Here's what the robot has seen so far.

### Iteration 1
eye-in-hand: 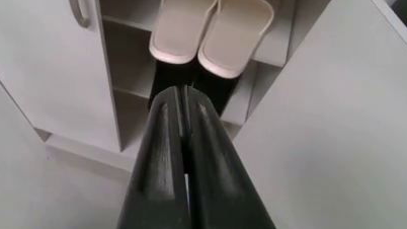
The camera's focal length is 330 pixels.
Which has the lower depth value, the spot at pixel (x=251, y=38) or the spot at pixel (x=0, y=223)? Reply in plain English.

Pretty sure it's the spot at pixel (x=251, y=38).

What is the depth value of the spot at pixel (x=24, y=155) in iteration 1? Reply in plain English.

Somewhere near 37.6 inches.


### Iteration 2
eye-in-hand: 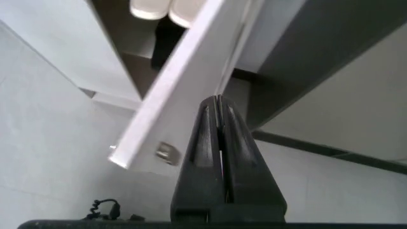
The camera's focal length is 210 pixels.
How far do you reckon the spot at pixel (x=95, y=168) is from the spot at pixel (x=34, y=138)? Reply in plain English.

The distance is about 12.0 inches.

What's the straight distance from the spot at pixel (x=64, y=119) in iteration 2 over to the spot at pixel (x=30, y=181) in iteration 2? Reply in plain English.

That's roughly 11.2 inches.

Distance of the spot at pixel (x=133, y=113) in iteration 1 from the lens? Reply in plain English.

Its depth is about 36.6 inches.

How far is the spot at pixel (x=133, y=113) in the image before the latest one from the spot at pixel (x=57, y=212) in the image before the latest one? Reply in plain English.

My estimate is 14.4 inches.

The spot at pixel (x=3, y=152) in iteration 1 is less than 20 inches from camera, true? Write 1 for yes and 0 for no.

0

